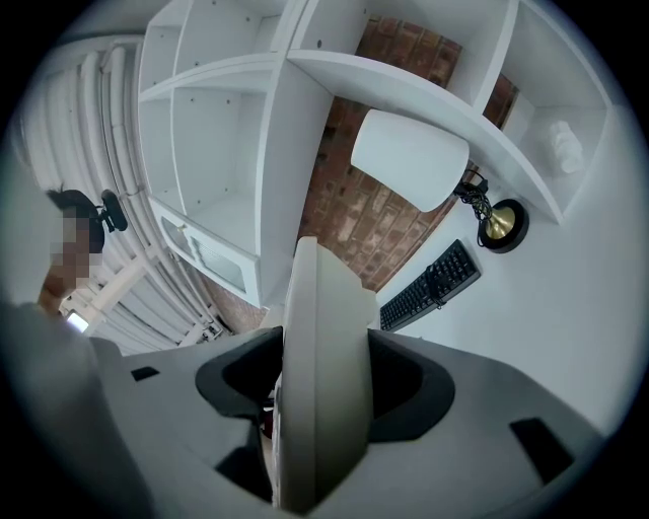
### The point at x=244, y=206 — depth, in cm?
Somewhere near 52.4 cm.

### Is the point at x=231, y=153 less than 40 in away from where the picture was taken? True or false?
true

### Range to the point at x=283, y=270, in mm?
It's 668 mm away.

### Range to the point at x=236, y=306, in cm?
I'd estimate 174.9 cm.

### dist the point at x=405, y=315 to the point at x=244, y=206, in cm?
Straight line: 69.9 cm.

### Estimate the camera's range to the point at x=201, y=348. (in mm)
About 60 mm.

